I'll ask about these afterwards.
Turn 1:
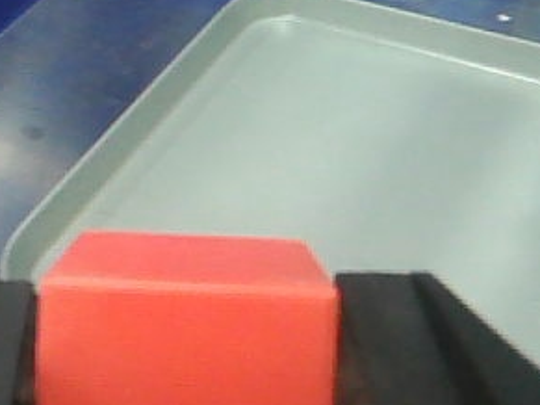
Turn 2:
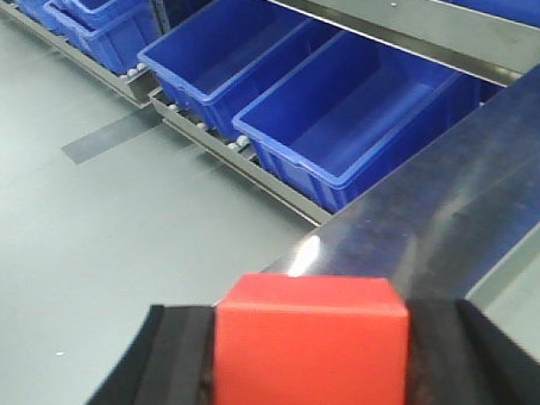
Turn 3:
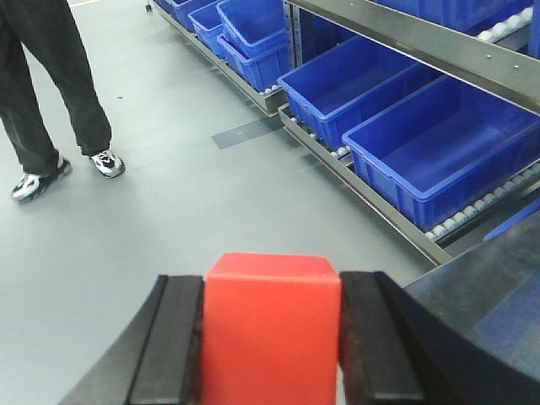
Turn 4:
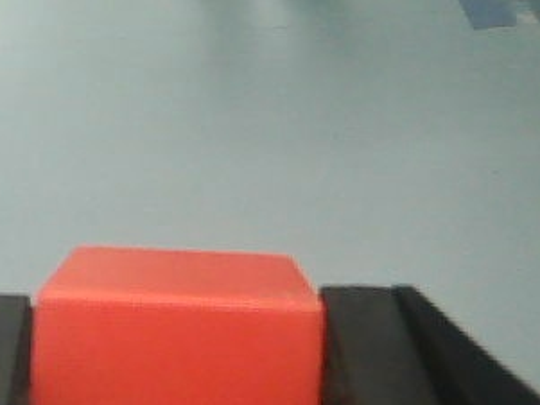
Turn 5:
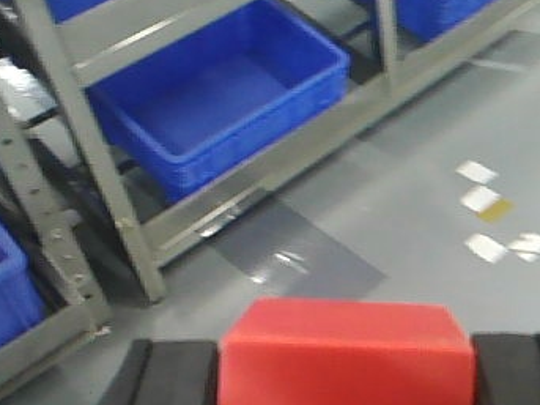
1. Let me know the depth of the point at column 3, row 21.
1216 millimeters.
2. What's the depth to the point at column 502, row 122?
1656 millimeters.
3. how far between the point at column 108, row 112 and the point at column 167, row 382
1410 millimeters.
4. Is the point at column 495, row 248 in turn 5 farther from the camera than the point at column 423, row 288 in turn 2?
Yes.
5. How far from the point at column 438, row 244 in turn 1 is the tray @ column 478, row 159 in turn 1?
52 millimeters.
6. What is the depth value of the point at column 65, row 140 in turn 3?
2063 millimeters.
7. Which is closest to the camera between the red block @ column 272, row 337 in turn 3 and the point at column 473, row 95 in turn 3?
The red block @ column 272, row 337 in turn 3.
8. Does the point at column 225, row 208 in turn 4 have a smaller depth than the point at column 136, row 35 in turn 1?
No.
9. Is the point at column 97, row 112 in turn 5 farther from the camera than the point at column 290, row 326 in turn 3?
Yes.
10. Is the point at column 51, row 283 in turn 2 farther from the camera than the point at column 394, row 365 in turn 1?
Yes.
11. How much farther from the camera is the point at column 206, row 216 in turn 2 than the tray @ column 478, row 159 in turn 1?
1177 millimeters.
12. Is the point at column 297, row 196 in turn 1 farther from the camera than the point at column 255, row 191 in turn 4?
No.
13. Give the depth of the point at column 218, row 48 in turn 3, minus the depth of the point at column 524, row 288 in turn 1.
1690 millimeters.
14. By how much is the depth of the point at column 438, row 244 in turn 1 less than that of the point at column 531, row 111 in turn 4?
1179 millimeters.
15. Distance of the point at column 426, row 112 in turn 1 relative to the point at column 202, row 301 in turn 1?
349 millimeters.
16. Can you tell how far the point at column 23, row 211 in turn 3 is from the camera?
1694 millimeters.
